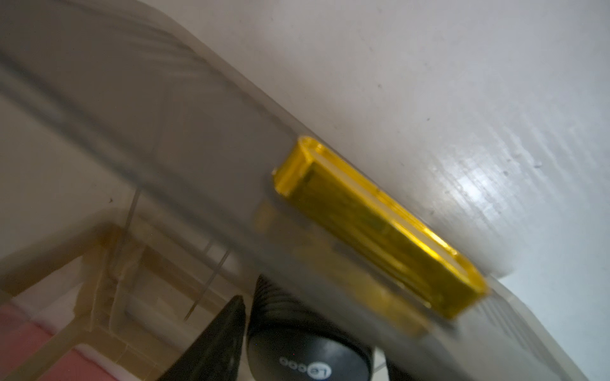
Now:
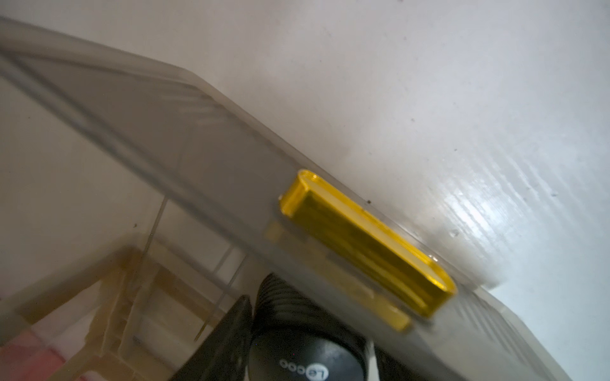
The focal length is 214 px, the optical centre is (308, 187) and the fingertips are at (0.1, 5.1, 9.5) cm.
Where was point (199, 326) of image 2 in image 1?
[188, 306]
